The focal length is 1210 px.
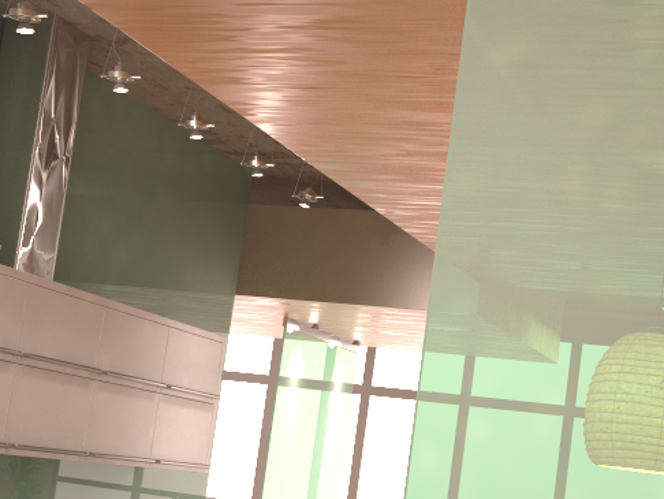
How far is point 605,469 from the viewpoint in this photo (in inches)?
47.5

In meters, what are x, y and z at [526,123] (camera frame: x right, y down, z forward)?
(0.21, -0.14, 1.32)

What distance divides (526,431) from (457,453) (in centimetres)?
8

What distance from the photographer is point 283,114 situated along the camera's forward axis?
4.14 m

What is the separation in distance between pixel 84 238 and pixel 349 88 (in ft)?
8.83

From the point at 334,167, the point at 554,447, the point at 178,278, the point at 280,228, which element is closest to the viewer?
the point at 554,447

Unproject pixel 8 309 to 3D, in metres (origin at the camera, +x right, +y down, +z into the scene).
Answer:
(-1.29, 0.25, 5.00)

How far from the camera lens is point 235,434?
12.2 meters

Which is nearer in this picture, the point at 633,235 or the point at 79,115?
the point at 633,235

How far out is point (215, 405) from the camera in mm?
6557

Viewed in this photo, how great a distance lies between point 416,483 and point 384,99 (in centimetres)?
262

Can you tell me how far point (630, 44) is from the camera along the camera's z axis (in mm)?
1297

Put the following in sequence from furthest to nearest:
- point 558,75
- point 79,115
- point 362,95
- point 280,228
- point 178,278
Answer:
point 280,228
point 178,278
point 79,115
point 362,95
point 558,75

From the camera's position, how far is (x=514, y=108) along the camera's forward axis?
4.37ft

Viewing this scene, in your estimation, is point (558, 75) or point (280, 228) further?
point (280, 228)

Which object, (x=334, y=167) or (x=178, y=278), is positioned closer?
(x=334, y=167)

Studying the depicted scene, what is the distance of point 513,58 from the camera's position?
1348mm

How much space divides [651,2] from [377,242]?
5915 mm

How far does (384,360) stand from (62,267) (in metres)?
6.17

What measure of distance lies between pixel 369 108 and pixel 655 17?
2651 millimetres

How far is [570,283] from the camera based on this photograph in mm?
1265

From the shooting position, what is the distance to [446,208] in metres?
1.34

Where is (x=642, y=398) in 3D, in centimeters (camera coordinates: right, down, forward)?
(32, 15, 121)
